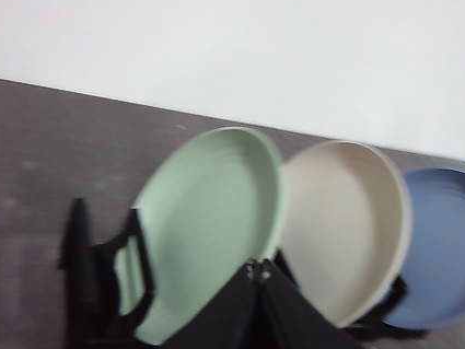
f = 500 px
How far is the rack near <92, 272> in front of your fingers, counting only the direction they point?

About 0.216 m

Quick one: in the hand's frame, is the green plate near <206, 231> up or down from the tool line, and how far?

0.135 m down

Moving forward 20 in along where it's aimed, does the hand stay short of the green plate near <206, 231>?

No

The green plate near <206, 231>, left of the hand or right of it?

Left

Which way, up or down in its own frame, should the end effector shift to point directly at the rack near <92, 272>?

Down

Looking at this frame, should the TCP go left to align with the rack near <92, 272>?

Yes

